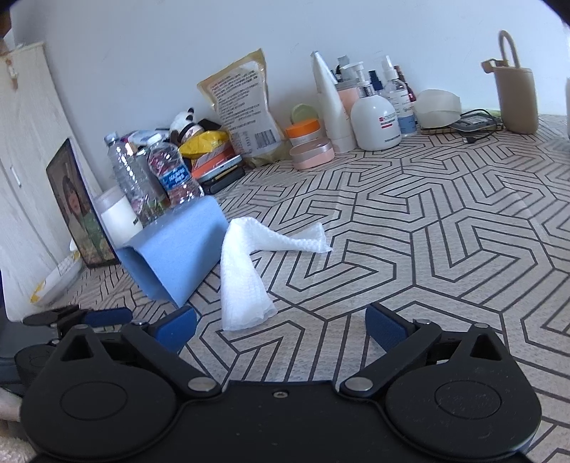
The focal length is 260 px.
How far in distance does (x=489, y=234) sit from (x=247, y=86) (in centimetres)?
44.3

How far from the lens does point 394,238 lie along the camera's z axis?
0.627 ft

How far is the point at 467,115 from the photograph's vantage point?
1.005 feet

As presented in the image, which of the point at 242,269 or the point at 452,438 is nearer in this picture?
the point at 452,438

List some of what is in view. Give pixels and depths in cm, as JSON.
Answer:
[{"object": "container", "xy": [175, 253], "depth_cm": 22.7}, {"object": "towel", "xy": [246, 278], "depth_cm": 18.6}]

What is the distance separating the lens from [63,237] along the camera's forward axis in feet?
2.499

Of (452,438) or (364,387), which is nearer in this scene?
(452,438)

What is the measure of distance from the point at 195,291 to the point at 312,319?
0.129 meters

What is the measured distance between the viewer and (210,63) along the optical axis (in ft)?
1.703

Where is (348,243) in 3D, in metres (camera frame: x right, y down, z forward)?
(0.056, -0.004, 0.210)

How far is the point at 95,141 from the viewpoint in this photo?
0.769 meters

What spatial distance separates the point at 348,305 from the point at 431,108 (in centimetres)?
34.9

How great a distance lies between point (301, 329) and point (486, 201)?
190 millimetres

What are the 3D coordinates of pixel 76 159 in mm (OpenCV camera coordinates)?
(-330, -144, 321)

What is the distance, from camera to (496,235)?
0.145 metres

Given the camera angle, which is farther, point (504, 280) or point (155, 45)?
point (155, 45)

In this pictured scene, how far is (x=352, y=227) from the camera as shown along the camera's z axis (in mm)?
227

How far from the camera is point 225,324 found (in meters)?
0.174
